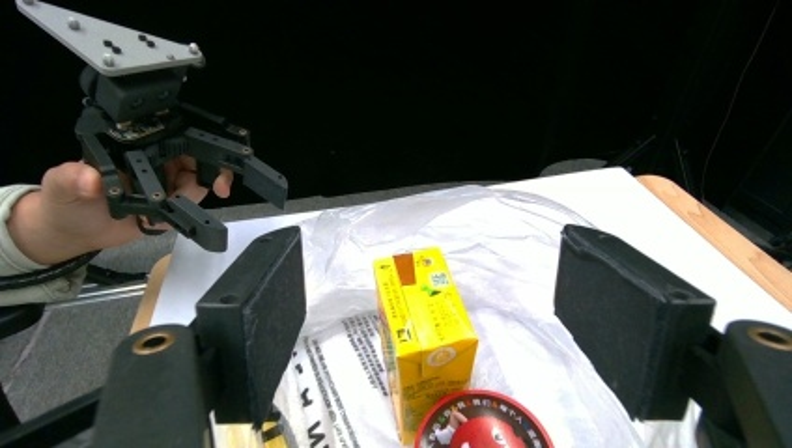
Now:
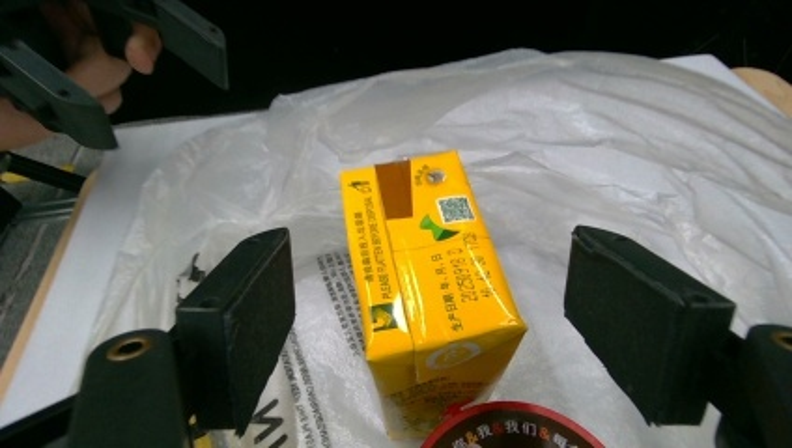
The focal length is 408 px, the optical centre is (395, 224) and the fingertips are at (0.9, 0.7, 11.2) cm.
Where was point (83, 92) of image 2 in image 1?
[217, 221]
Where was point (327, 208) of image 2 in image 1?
[354, 283]
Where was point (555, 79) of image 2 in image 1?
[495, 201]
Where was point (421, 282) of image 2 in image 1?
[422, 317]
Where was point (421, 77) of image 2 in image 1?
[415, 200]
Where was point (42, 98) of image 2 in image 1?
[191, 224]
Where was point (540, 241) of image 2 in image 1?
[500, 303]
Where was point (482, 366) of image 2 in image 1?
[458, 367]
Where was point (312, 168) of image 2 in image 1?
[346, 257]
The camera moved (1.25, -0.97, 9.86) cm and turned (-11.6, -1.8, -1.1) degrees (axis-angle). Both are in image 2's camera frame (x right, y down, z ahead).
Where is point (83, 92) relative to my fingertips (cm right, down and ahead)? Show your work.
Same point in image 1: (217, 221)
Lens distortion: small
Without the rotation = (217, 221) rotated by (11.6, 1.8, 1.1) degrees = (229, 134)
Disparity in x = 229 - 83 = 146 px
Pixels from centre = 229 - 395 = -166 px
Depth = (focal length * move right - pixels from centre * move ahead) / disparity = (408 * 1.25 - (-166) * 9.86) / 146 = (510 - (-1636.76)) / 146 = 2146.76 / 146 = 14.7 cm
Right of the camera ≈ -11.4 cm
Down from the camera ≈ -4.8 cm
From the fingertips = (right, down, depth) - fingertips = (-11.4, -4.8, 14.7) - (0.9, 0.7, 11.2) = (-12.3, -5.5, 3.5) cm
Would the fingertips close on that exact spot? no
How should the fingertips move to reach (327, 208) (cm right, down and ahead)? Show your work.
Same point in image 1: (354, 283)
Lens distortion: small
Without the rotation = (354, 283) rotated by (11.6, 1.8, 1.1) degrees = (367, 199)
Disparity in x = 367 - 327 = 40 px
Pixels from centre = 367 - 395 = -28 px
Depth = (focal length * move right - pixels from centre * move ahead) / disparity = (408 * 1.25 - (-28) * 9.86) / 40 = (510 - (-276.08)) / 40 = 786.08 / 40 = 19.7 cm
Right of the camera = (x - centre x) * depth / focal length = (327 - 395) * 19.7 / 408 = -3.3 cm
Down from the camera = (y - centre y) * depth / focal length = (208 - 224) * 19.7 / 408 = -0.8 cm
From the fingertips = (right, down, depth) - fingertips = (-3.3, -0.8, 19.7) - (0.9, 0.7, 11.2) = (-4.2, -1.5, 8.5) cm
Would the fingertips close on that exact spot? no
